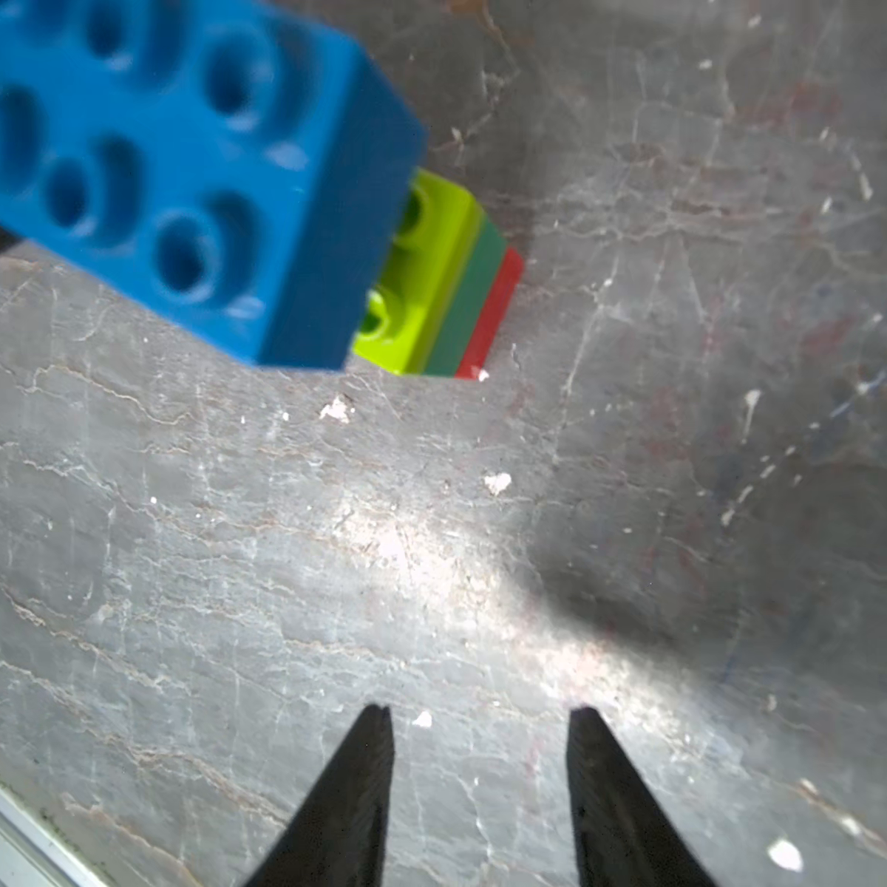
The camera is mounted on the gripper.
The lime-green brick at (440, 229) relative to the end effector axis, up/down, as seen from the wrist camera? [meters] The TCP, moving up or down in the tool frame to center on the lime-green brick at (440, 229), needs to go 0.081 metres up.
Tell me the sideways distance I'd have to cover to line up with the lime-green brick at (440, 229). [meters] Laterally, the lime-green brick at (440, 229) lies away from the gripper tips by 0.009 metres to the left.
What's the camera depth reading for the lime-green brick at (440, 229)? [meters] From the lens, the lime-green brick at (440, 229) is about 0.085 metres away.
